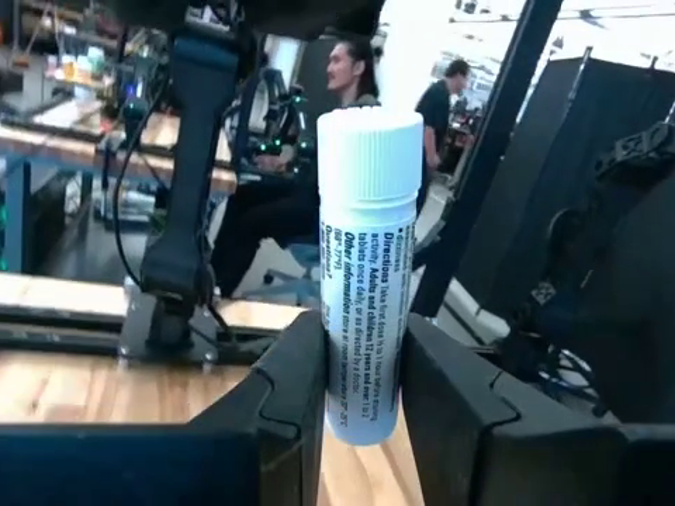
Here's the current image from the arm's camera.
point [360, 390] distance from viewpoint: 98 millimeters.
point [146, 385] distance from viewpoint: 552 millimeters.
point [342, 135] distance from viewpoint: 78 millimeters.
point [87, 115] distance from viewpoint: 1758 millimeters.
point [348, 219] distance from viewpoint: 84 millimeters.
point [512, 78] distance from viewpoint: 536 millimeters.
